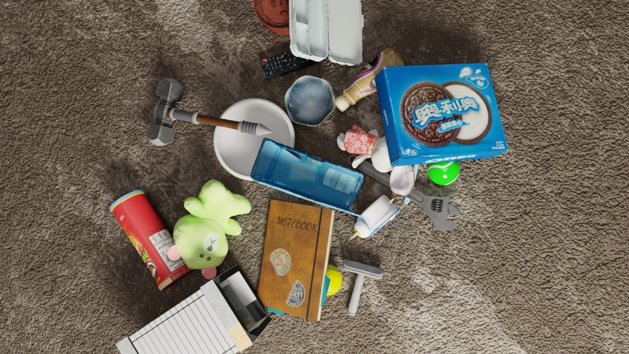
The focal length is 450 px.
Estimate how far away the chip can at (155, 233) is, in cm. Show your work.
Edges: (123, 195), (177, 280)
Real size across the view ≈ 22.2 cm
Size in pixels = √((177 − 123)² + (280 − 195)²) = 101 px
Depth = focal length × real size / size in pixels = 450 × 22.2 / 101 = 98.9 cm
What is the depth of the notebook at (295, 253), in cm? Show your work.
Edges: (302, 204), (287, 314)
Real size across the view ≈ 23.6 cm
Size in pixels = √((302 − 287)² + (314 − 204)²) = 111 px
Depth = focal length × real size / size in pixels = 450 × 23.6 / 111 = 95.7 cm
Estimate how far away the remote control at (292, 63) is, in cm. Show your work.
Edges: (265, 78), (316, 61)
Real size across the view ≈ 12.2 cm
Size in pixels = √((316 − 265)² + (78 − 61)²) = 54 px
Depth = focal length × real size / size in pixels = 450 × 12.2 / 54 = 101.7 cm
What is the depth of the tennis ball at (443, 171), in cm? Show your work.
Edges: (427, 172), (459, 172)
Real size across the view ≈ 6.7 cm
Size in pixels = 459 − 427 = 32 px
Depth = focal length × real size / size in pixels = 450 × 6.7 / 32 = 94.2 cm
